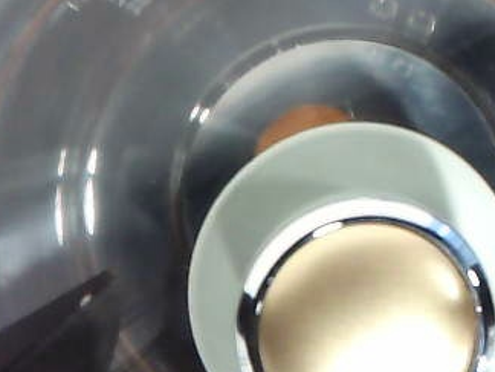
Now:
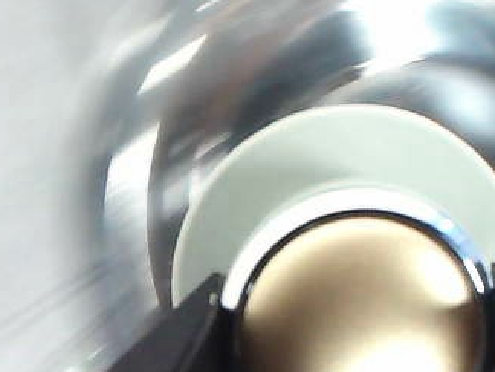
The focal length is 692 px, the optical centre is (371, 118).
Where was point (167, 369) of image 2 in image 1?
on the gripper
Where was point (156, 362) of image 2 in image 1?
on the gripper
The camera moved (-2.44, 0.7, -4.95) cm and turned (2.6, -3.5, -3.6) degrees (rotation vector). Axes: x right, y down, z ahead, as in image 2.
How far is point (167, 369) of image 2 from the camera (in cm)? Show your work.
Same point in image 1: it moves with the camera, so can't triangulate
Depth ≈ 8.8 cm
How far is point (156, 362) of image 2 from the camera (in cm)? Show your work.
Same point in image 1: it moves with the camera, so can't triangulate
Depth ≈ 9.0 cm
